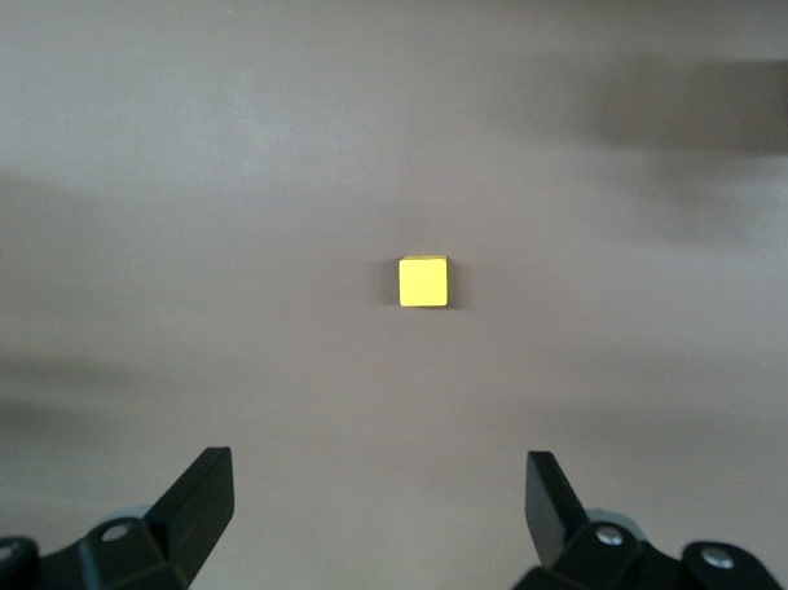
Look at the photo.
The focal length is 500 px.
sideways + vertical offset from gripper axis to the yellow block
Report lengths in cm.
=> Shift it 2.1 cm to the right and 2.5 cm up.
Would a 50 cm advance of the TCP along its approach vector fall short of the yellow block? True or false?
=> False
